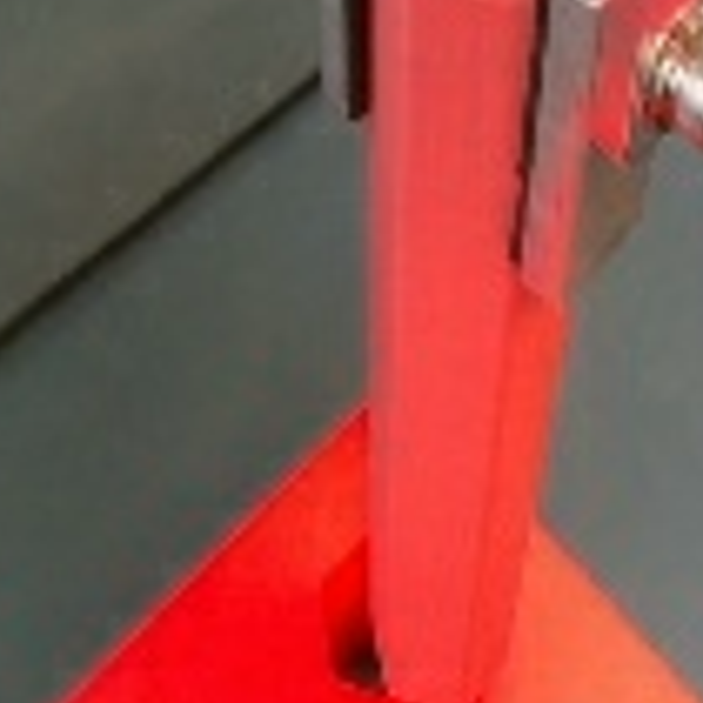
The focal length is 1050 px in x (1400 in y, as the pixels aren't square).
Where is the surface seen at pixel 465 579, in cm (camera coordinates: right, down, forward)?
(2.2, 3.2, 19.8)

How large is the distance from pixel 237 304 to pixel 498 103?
0.844 ft

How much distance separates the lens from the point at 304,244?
39.1 cm

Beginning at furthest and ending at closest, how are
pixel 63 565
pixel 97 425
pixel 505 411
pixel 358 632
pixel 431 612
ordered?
1. pixel 97 425
2. pixel 63 565
3. pixel 358 632
4. pixel 431 612
5. pixel 505 411

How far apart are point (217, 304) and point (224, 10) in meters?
0.092

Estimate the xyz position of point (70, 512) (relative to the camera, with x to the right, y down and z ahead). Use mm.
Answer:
(-89, 38, 339)

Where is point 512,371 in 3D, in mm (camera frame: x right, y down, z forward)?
(25, 2, 160)

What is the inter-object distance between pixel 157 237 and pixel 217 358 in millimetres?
50

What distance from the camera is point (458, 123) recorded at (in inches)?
5.21

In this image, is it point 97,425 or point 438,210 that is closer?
point 438,210

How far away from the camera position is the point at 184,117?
402 mm

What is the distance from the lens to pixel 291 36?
0.428 m

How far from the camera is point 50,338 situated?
0.372 meters

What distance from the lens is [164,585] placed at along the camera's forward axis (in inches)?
12.88

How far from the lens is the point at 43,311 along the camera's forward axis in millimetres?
378

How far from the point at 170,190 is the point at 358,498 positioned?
0.508ft

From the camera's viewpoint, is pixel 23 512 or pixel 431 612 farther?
pixel 23 512

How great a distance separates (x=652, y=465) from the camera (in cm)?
34.5

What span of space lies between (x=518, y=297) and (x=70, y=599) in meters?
0.216

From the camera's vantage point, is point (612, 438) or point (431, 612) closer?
point (431, 612)

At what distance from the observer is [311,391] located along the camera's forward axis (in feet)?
1.183

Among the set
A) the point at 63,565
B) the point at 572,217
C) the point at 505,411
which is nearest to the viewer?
the point at 572,217

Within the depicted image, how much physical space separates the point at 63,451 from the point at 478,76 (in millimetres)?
254
